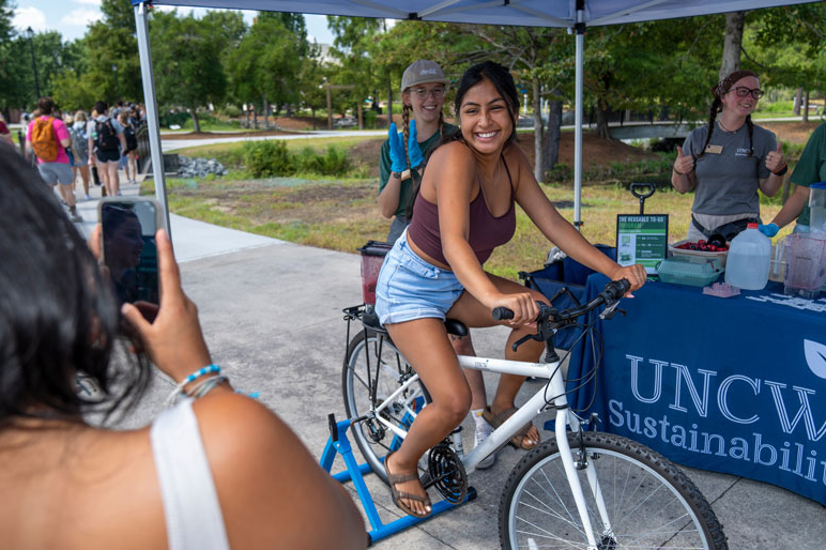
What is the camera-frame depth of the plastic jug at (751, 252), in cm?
332.6
